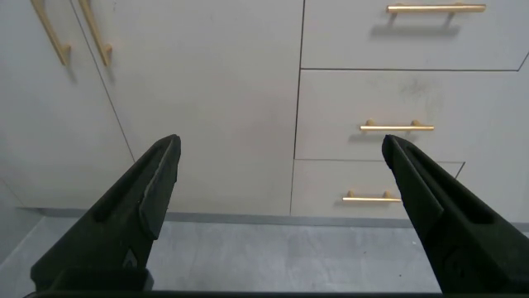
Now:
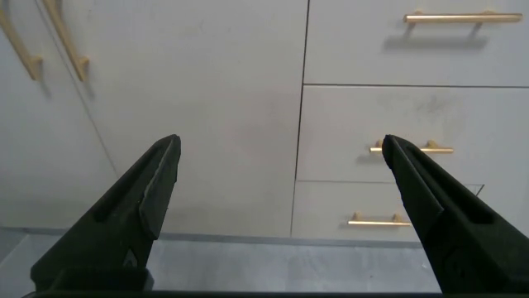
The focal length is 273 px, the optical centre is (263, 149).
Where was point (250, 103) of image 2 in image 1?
[254, 86]
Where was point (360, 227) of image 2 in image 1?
[354, 203]
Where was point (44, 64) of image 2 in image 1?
[72, 52]
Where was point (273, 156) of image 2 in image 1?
[274, 136]
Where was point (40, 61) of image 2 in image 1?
[68, 49]
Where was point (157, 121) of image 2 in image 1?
[170, 103]
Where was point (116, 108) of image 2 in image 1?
[134, 92]
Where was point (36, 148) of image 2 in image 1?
[59, 130]
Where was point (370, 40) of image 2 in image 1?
[358, 29]
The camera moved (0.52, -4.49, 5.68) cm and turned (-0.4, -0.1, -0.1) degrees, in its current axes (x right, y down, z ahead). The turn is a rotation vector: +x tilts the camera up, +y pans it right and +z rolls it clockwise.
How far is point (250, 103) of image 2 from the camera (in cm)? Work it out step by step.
In image 1: (254, 86)
Lens distortion: small
Without the rotation = (254, 86) rotated by (0.4, 0.1, 0.1) degrees = (255, 84)
Disparity in y = 84 - 103 = -19 px
Pixels from centre = 84 - 149 = -65 px
Depth = (focal length * move down - pixels from centre * move ahead) / disparity = (273 * (-4.49) - (-65) * 5.68) / (-19) = (-1225.77 - (-369.2)) / (-19) = -856.57 / (-19) = 45.1 cm
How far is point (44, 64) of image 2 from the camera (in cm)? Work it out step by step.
In image 1: (72, 52)
Lens distortion: small
Without the rotation = (72, 52) rotated by (0.4, 0.1, 0.1) degrees = (72, 50)
Disparity in x = 72 - 44 = 28 px
Pixels from centre = 72 - 263 = -191 px
Depth = (focal length * move right - pixels from centre * move ahead) / disparity = (273 * 0.52 - (-191) * 5.68) / 28 = (141.96 - (-1084.88)) / 28 = 1226.84 / 28 = 43.8 cm
